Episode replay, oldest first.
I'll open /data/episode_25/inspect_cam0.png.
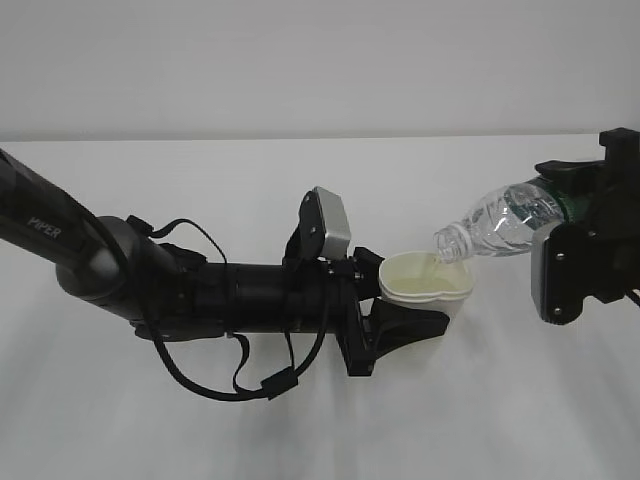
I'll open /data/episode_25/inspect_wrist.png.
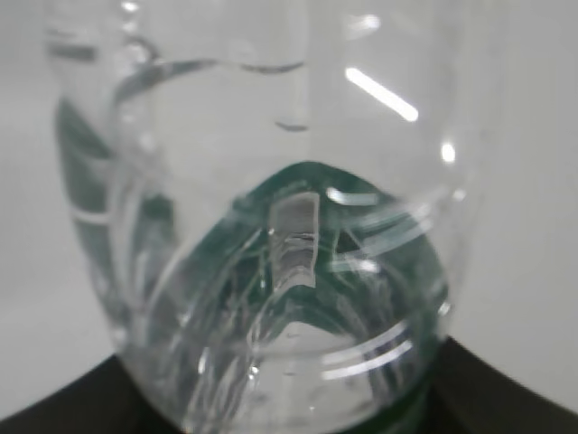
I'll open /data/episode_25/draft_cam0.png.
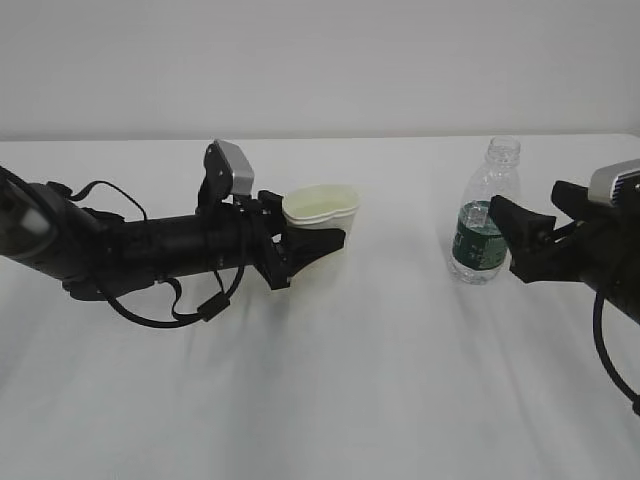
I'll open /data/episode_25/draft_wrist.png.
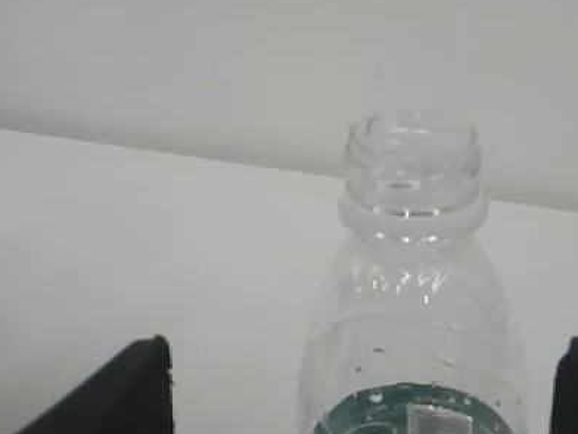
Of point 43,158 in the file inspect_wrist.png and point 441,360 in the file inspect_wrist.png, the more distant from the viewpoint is point 43,158 in the file inspect_wrist.png.
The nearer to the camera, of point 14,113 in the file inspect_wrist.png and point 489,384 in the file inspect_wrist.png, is point 489,384 in the file inspect_wrist.png.
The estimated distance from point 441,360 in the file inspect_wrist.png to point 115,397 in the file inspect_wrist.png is five centimetres.
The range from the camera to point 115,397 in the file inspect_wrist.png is seven centimetres.
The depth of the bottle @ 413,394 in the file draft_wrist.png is twenty centimetres.
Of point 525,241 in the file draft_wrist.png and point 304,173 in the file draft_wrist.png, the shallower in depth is point 525,241 in the file draft_wrist.png.
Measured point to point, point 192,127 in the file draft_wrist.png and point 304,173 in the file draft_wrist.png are ten centimetres apart.
